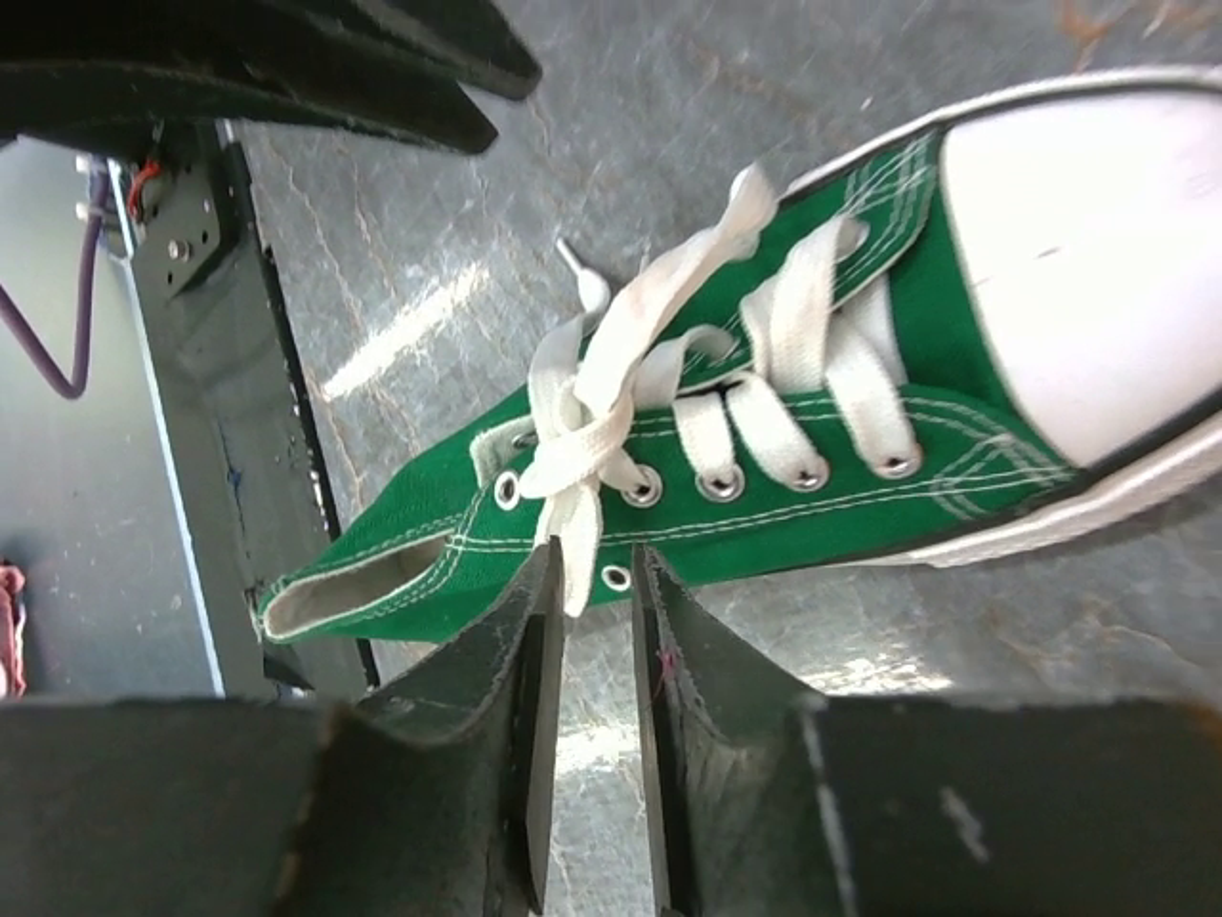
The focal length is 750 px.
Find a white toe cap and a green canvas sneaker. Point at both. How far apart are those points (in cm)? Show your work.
White toe cap: pixel (1083, 201), depth: about 12.6 cm
Green canvas sneaker: pixel (944, 354), depth: about 13.6 cm
Gap across the image: about 3.1 cm
Depth gap = 13.6 - 12.6 = 1.0 cm
Straight-line distance = sqrt(gap across the image^2 + depth gap^2) = sqrt(3.1^2 + 1.0^2) = 3.3 cm
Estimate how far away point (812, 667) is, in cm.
19.9
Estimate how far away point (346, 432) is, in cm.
31.7
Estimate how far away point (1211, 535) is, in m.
0.149
